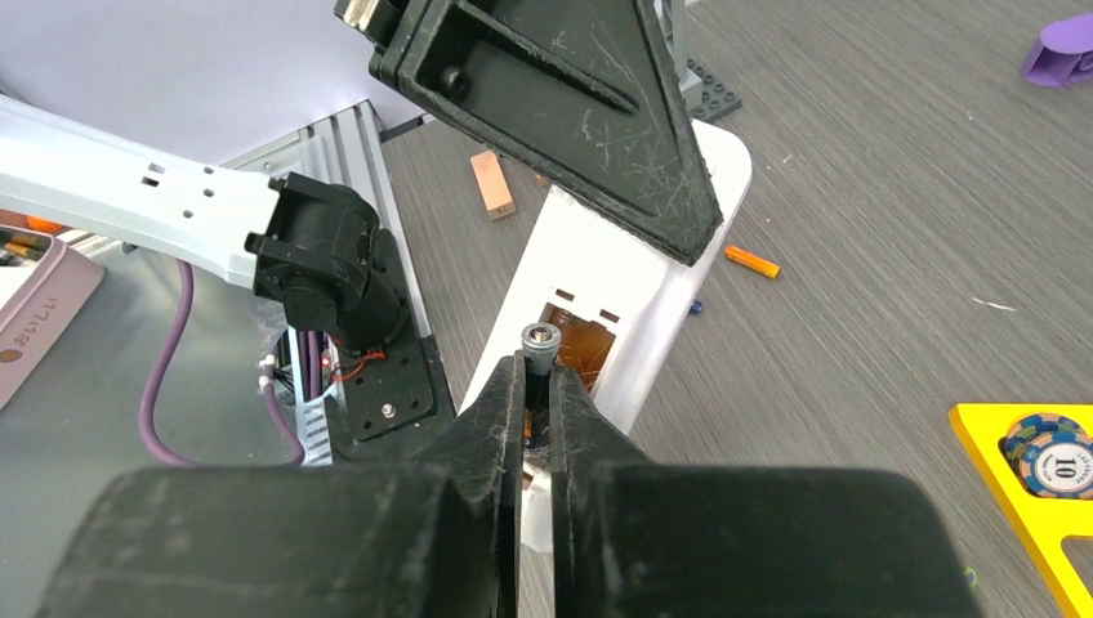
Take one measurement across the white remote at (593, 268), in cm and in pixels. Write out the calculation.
True span ≈ 4.7 cm
Edges: (530, 239), (688, 313)
Span in pixels = √((688 − 530)² + (313 − 239)²) = 174 px
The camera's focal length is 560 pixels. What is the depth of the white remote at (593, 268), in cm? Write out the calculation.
Distance = focal length × true span / span in pixels = 560 × 4.7 / 174 = 15.1 cm
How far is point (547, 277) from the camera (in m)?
0.15
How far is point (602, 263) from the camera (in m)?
0.15
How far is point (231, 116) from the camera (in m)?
0.61
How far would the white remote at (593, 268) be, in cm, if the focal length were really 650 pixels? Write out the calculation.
Distance = focal length × true span / span in pixels = 650 × 4.7 / 174 = 17.6 cm
